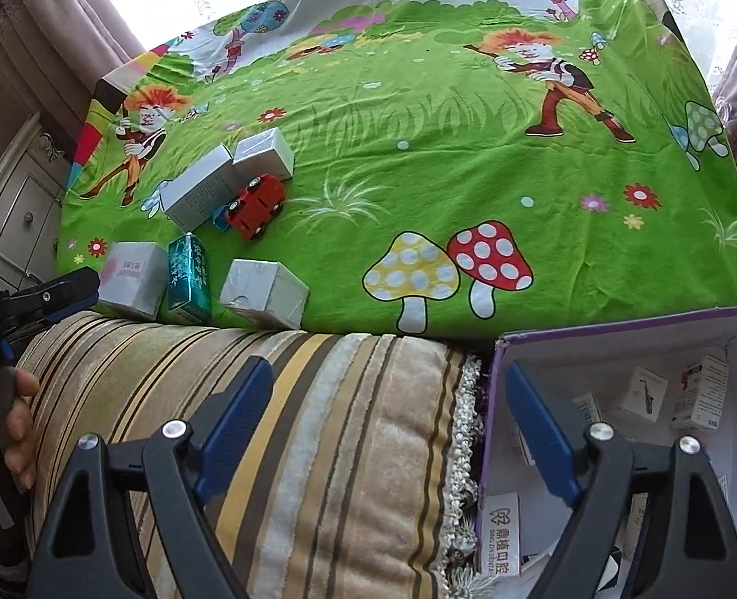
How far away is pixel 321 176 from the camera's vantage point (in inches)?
11.40

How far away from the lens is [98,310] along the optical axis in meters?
0.285

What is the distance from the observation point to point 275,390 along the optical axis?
16.5 cm

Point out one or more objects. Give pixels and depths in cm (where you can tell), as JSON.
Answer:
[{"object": "cushion", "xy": [301, 449], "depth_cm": 14.0}, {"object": "white dresser", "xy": [24, 199]}, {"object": "purple box", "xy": [634, 319], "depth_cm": 17.5}]

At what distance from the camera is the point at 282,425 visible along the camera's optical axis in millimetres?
148

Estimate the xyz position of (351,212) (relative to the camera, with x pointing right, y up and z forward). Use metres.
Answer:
(-0.014, 0.068, 0.264)

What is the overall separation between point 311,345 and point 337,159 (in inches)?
7.17

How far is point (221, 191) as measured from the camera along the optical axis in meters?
0.294

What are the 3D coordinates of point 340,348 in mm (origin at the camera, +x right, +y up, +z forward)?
(-16, -28, 194)

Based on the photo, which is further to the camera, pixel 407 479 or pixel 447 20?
pixel 447 20

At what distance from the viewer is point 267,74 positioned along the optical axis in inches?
16.65

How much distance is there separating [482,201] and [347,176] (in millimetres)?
117

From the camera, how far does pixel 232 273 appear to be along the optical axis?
0.215 meters

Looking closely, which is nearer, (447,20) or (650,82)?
(650,82)

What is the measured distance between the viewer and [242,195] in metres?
0.263

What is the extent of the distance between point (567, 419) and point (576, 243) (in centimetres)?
17.7

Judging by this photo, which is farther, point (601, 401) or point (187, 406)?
point (601, 401)

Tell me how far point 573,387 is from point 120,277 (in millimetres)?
409
